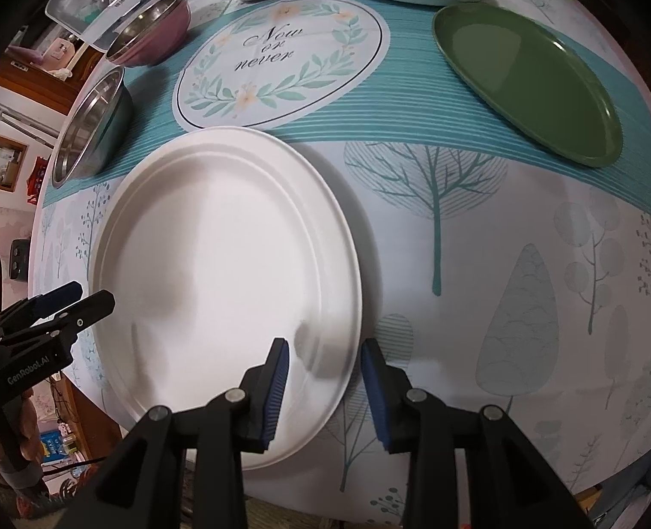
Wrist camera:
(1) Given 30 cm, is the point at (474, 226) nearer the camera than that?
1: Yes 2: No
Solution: 1
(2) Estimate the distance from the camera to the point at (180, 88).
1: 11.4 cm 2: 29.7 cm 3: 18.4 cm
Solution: 3
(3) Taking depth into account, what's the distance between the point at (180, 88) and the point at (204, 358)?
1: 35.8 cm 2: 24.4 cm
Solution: 2
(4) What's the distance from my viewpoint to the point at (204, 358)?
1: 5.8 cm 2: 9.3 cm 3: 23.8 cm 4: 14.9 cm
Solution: 4
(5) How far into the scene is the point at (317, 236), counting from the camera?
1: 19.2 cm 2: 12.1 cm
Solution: 2
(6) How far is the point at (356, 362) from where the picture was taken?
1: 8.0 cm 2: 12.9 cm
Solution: 2
